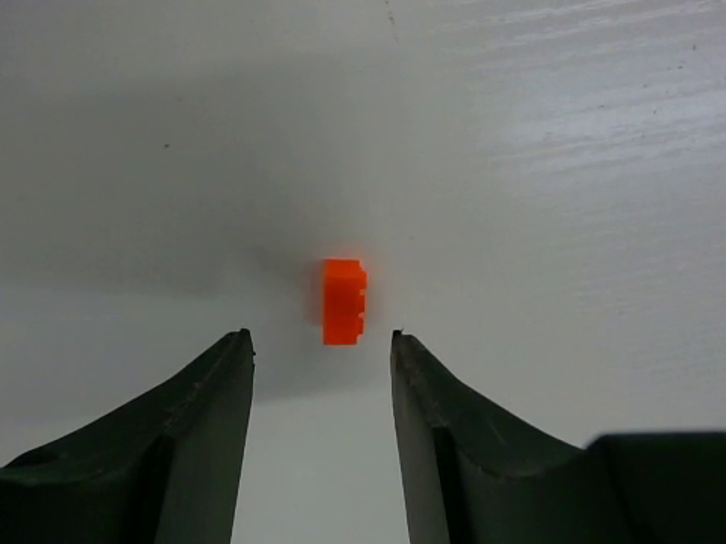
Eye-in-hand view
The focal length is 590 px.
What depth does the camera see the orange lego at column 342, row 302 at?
15.8 centimeters
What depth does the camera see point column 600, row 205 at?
15.0 centimeters
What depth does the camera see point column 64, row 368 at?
17.3 centimeters
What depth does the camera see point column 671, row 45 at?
12.7 centimeters
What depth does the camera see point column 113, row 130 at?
13.2 centimeters
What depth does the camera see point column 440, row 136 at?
13.7 centimeters
